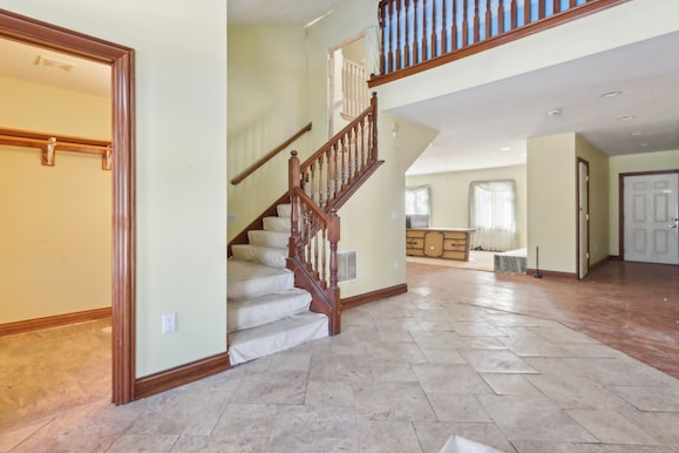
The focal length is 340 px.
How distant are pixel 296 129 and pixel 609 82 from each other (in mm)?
3754

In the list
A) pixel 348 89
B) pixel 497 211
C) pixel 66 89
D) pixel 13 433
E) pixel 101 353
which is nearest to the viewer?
pixel 13 433

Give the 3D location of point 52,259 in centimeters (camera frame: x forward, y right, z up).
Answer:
(330, -287, -33)

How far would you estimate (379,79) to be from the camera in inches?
166

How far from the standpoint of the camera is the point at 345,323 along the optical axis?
136 inches

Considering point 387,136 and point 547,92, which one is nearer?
point 547,92

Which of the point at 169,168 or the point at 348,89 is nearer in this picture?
the point at 169,168

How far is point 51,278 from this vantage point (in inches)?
129

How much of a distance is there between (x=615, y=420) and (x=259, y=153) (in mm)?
4335

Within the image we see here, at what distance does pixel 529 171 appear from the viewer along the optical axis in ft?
20.1

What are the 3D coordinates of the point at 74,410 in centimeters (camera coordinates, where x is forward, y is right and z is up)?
(188, -151, -104)

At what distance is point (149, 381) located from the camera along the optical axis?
6.64 feet

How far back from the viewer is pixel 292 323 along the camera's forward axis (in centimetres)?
292

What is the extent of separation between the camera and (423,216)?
9.47 m

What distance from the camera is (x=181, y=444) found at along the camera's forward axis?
5.26 feet

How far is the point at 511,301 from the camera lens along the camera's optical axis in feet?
14.4

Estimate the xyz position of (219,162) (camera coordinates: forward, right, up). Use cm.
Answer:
(231, -83, 44)

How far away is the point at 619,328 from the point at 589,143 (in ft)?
14.0

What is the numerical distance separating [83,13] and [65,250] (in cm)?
256

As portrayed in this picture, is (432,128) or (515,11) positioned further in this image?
(432,128)

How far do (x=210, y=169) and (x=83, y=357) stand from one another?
184 cm

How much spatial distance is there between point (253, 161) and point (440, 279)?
3560 millimetres

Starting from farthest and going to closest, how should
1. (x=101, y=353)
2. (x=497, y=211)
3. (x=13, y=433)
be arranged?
1. (x=497, y=211)
2. (x=101, y=353)
3. (x=13, y=433)
